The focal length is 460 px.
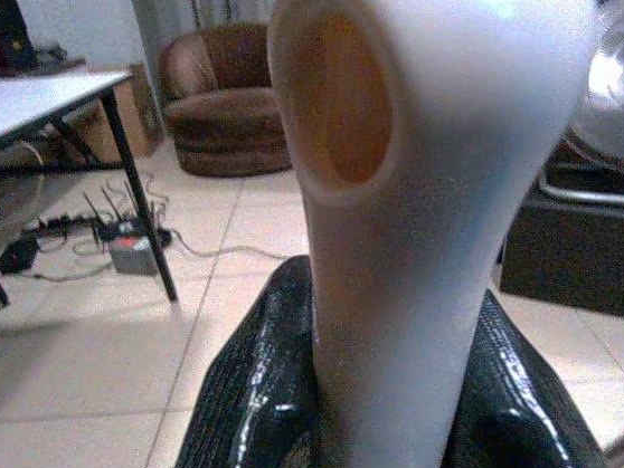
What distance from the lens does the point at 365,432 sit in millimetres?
60

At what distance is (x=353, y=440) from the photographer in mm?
62

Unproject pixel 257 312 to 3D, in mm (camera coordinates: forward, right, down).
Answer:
(70, -8, 12)

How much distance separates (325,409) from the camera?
0.207 ft

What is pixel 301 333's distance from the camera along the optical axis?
6.5cm

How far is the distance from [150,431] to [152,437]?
1.6 centimetres

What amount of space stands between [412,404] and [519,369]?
16mm

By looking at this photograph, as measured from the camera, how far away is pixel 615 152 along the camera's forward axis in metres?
1.031

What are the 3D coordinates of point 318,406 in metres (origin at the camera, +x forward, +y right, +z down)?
(0.062, 0.001, 0.023)

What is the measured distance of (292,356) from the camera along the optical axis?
0.202 ft

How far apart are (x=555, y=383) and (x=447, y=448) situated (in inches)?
0.69

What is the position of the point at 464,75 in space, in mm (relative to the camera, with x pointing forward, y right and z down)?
(47, 16, -17)

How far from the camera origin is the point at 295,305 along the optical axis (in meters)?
0.069

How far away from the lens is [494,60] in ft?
0.152

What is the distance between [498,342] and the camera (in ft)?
0.211

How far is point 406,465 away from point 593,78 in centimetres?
119.8
